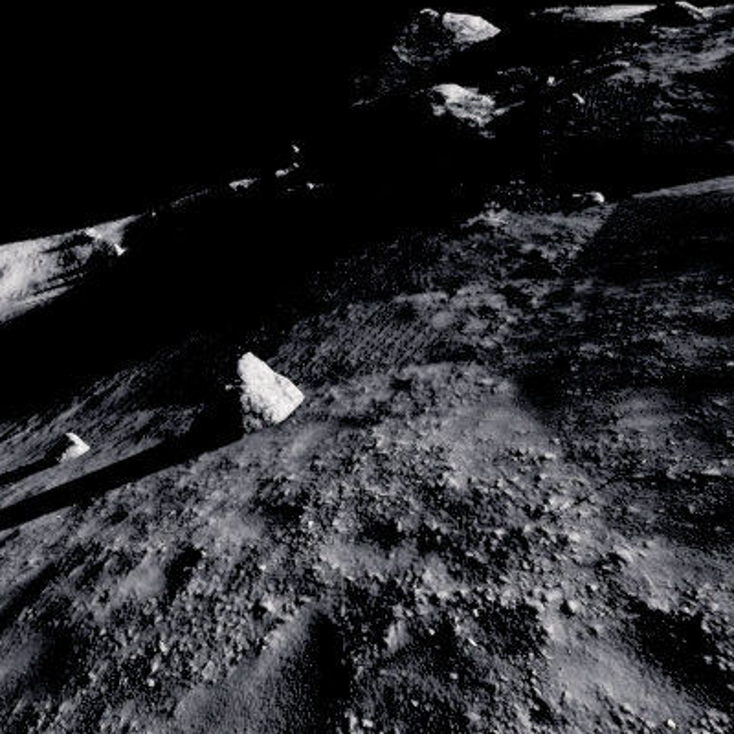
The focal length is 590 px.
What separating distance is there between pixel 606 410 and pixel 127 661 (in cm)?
450

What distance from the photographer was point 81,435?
13666 mm

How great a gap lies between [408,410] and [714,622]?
463cm

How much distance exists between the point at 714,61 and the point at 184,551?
25.5 meters

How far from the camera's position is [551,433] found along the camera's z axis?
548cm

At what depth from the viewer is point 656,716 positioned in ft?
8.49

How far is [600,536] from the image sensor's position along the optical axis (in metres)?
3.87

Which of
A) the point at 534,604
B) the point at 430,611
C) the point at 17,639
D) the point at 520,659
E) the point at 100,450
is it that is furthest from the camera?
the point at 100,450

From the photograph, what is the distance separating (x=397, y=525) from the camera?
480 cm

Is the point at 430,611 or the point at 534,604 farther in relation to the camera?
the point at 430,611

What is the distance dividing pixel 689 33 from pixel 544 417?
32.3m

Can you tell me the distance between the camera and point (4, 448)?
15601 millimetres

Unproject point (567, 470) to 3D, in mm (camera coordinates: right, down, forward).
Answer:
(1636, 849, 4776)

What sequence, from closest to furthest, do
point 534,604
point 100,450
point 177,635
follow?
point 534,604 → point 177,635 → point 100,450

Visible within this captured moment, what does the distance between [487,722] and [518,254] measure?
1179 centimetres

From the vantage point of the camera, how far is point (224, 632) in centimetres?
417

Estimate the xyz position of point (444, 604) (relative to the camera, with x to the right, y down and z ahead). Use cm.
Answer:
(50, 151, 372)

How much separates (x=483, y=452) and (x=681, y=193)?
1050 cm

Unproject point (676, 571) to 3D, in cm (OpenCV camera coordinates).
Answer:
(178, 118, 337)

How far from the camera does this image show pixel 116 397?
16728mm

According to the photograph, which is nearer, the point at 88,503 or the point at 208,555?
the point at 208,555

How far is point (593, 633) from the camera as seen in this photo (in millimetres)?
3129

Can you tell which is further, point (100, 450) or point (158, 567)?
point (100, 450)
